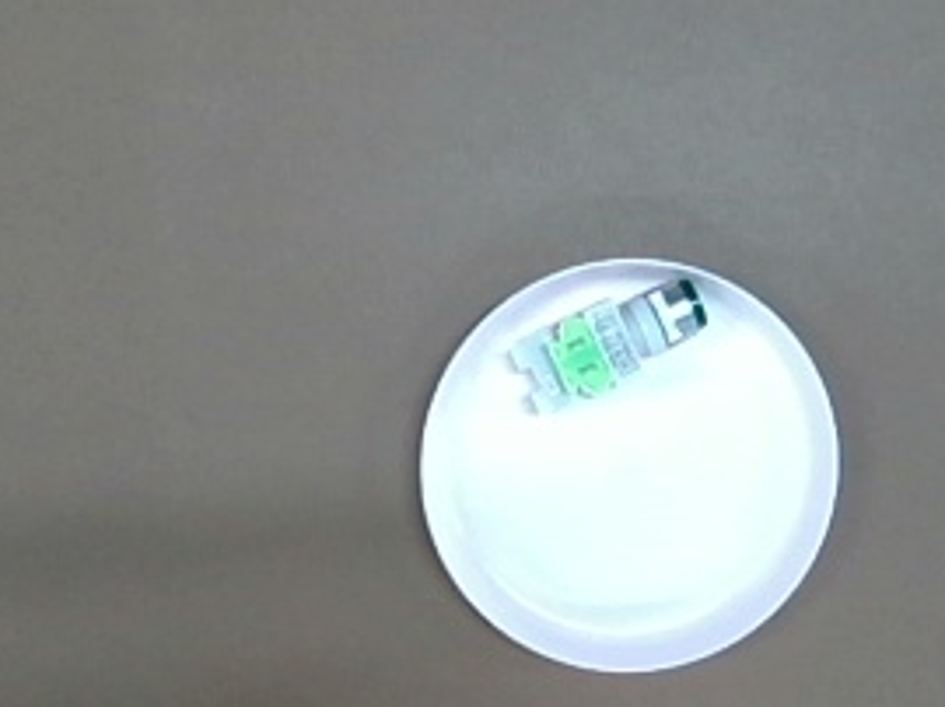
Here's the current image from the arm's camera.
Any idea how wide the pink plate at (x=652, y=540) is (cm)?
18.4 cm

